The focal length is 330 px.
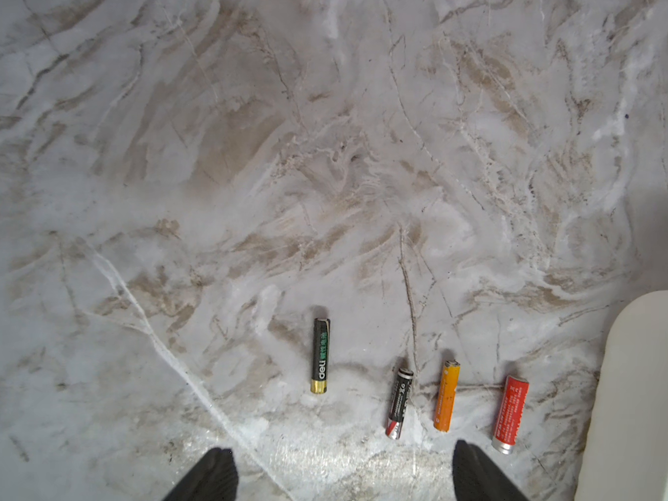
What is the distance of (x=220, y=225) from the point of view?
20.4 cm

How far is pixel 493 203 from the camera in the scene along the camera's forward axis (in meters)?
0.22

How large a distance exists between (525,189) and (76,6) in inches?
11.15

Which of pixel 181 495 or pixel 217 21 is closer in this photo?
pixel 181 495

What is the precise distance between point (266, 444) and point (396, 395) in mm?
89

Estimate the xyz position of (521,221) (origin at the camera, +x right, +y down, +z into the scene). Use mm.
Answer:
(128, -18, 225)

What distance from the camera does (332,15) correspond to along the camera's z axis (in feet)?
0.68

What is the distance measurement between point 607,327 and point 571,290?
4.0 centimetres

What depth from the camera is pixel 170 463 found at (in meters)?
0.20

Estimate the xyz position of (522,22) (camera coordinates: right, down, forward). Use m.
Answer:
(0.123, -0.137, 0.222)

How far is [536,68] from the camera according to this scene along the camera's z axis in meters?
0.22

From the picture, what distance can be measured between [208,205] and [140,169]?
0.04m

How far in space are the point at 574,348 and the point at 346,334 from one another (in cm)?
16.8

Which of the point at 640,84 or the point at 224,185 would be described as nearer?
the point at 224,185

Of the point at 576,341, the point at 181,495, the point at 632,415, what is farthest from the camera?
the point at 576,341

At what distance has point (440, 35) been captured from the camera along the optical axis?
0.22 m

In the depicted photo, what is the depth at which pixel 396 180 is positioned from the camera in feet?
0.70

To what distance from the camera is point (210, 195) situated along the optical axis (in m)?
0.20

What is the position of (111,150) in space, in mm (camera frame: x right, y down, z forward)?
(-126, -52, 197)

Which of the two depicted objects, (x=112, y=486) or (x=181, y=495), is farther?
(x=112, y=486)

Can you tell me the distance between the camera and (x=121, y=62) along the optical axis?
197 millimetres

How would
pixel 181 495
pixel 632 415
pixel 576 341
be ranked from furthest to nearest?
pixel 576 341
pixel 632 415
pixel 181 495

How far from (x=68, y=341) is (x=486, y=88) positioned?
0.966 feet
